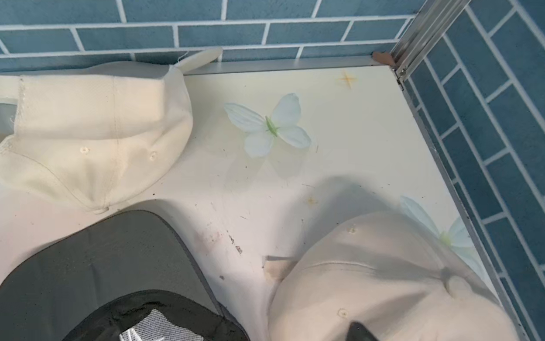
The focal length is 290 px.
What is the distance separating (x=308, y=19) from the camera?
1.383 feet

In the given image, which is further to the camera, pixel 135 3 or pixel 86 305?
pixel 135 3

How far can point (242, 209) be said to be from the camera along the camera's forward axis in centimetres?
33.9

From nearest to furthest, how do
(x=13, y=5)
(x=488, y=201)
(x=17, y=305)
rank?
(x=17, y=305) → (x=13, y=5) → (x=488, y=201)

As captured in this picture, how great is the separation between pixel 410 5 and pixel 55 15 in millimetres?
472

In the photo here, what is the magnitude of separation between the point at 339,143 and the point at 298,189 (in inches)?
3.57

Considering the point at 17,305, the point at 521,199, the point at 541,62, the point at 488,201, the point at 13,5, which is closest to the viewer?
the point at 17,305

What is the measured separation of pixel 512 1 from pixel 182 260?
46.5 centimetres

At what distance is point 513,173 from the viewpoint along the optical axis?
416mm

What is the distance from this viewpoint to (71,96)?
20.0 centimetres

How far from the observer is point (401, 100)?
1.549 ft

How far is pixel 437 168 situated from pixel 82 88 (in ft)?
1.414

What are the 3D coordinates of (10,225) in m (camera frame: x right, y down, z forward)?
(-0.272, 0.054, 0.265)

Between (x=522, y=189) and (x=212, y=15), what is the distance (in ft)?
1.411

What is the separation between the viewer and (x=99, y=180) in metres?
0.258

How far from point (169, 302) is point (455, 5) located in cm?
49.2

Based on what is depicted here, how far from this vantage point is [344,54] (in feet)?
1.649

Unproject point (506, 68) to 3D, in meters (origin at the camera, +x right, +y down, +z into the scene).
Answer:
(0.281, -0.117, 0.411)

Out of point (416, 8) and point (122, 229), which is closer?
point (122, 229)

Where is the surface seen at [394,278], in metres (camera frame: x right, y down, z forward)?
(0.090, 0.077, 0.242)

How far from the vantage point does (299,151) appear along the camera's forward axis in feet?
1.288

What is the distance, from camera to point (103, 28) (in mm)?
341

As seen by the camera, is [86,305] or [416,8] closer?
[86,305]
